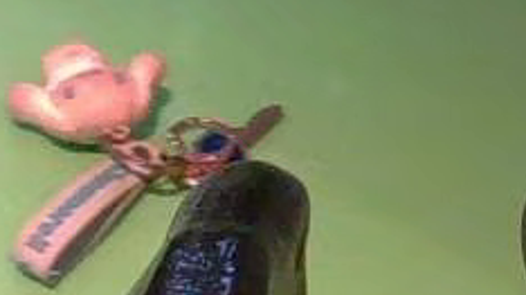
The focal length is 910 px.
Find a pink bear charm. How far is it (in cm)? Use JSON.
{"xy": [86, 102], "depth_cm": 29.1}
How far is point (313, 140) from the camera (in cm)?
33.2
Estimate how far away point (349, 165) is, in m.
0.328
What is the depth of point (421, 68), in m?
0.381
